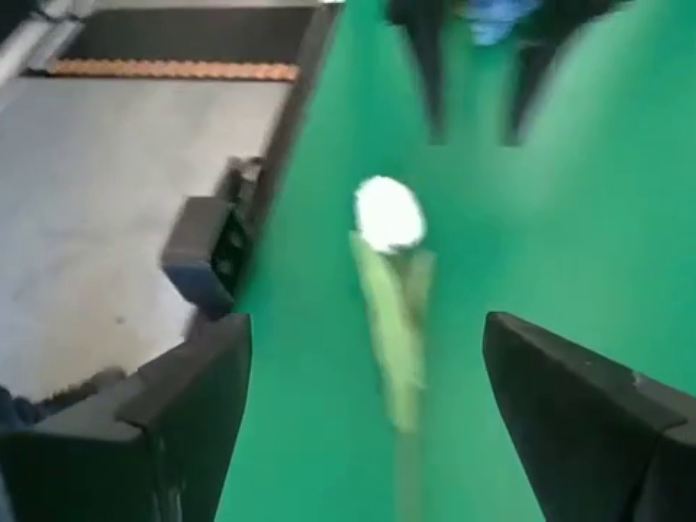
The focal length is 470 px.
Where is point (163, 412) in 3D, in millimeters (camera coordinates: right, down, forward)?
(-25, 20, 62)

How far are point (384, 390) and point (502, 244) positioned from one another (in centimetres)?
12.2

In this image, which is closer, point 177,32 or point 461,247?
point 461,247

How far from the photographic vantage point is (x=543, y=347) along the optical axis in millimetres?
87

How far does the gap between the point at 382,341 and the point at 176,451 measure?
196 mm

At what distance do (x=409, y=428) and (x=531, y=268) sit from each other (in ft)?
0.414

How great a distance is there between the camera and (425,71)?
0.262 meters

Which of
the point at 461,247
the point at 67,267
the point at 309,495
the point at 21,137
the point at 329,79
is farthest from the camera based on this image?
the point at 21,137

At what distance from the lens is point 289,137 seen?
14.30 inches

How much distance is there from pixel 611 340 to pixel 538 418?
0.671 ft

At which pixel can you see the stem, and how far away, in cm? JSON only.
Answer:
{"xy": [396, 341], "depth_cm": 25.3}

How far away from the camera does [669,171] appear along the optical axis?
32.2 cm

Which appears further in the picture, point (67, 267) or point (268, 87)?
point (268, 87)

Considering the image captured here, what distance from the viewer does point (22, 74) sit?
2080 millimetres

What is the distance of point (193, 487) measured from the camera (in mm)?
70

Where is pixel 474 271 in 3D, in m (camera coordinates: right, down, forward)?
(0.077, 0.007, 0.291)

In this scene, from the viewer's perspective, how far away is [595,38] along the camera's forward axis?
1.259ft

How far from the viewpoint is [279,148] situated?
1.168 feet

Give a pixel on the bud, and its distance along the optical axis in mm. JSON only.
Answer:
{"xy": [389, 212], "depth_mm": 275}
